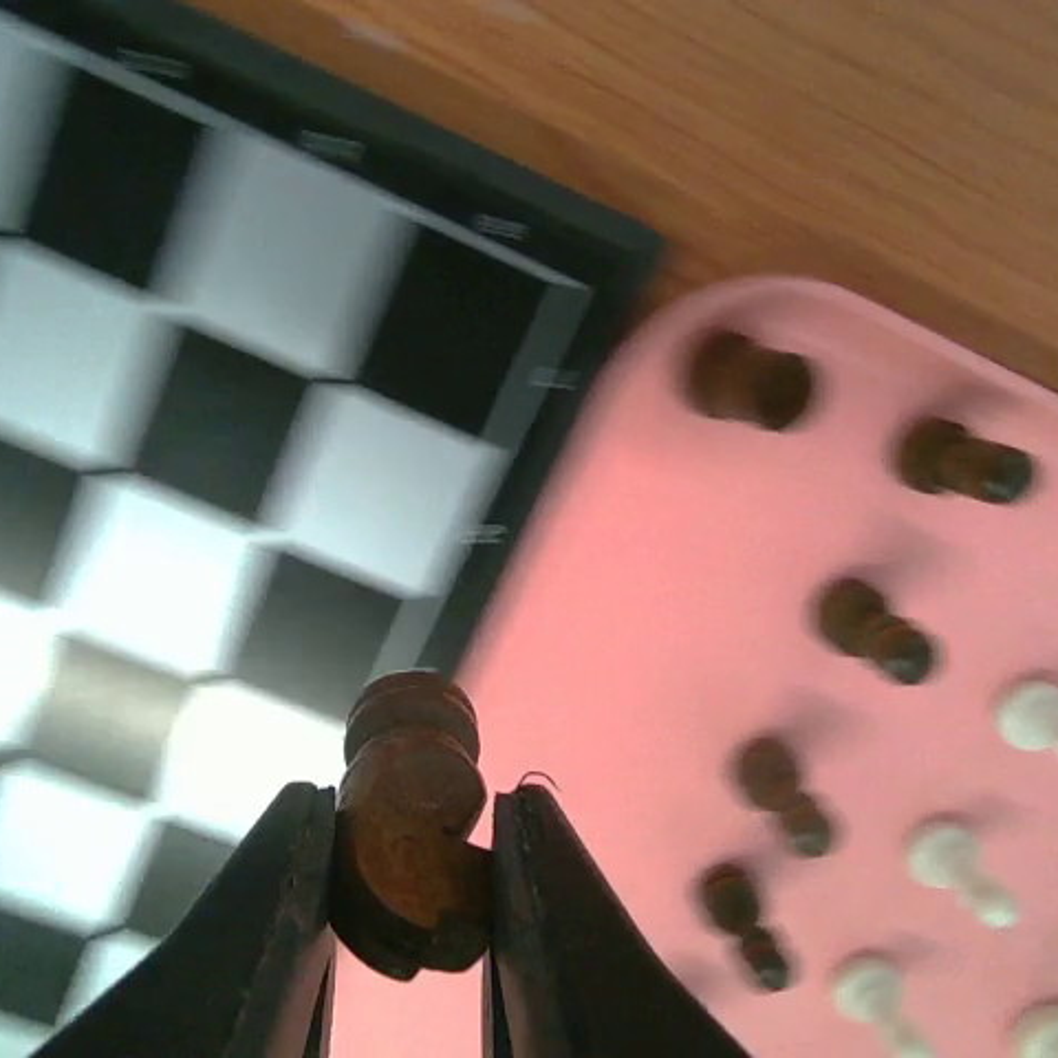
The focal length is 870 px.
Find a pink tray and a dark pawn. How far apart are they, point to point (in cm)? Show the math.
Pink tray: pixel (644, 644), depth ≈ 18.4 cm
Dark pawn: pixel (752, 384), depth ≈ 14.0 cm
Gap in the image plane ≈ 4.9 cm
Depth gap = 18.4 - 14.0 = 4.4 cm
Distance = √(gap in the image plane² + depth gap²) = √(4.9² + 4.4²) = 6.6 cm
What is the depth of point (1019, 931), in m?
0.206
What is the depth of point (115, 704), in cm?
17.1
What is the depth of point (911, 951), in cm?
20.7
